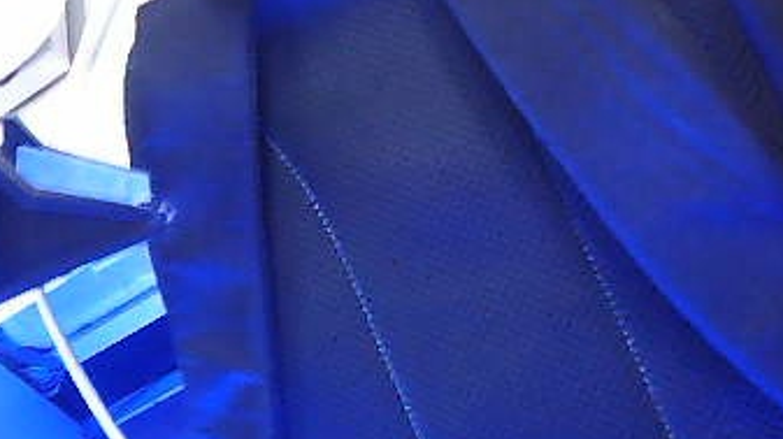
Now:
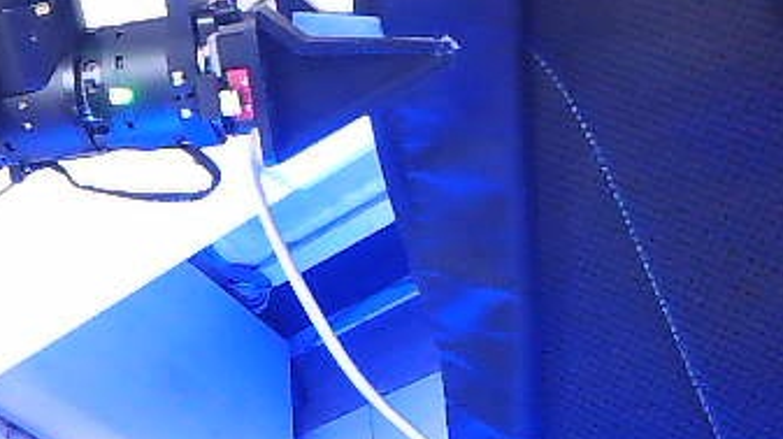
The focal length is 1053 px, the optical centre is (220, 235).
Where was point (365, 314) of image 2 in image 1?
[159, 396]
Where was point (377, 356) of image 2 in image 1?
[171, 438]
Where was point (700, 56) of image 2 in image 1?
[421, 159]
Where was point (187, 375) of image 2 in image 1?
out of view
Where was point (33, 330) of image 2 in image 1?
out of view
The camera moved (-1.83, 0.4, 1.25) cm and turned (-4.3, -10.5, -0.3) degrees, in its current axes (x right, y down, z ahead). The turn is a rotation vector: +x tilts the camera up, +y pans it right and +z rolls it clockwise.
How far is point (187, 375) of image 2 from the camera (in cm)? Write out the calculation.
Same point in image 1: out of view, so can't triangulate
Depth: about 130.3 cm
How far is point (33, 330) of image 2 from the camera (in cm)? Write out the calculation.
Same point in image 1: out of view, so can't triangulate
Depth: about 69.2 cm
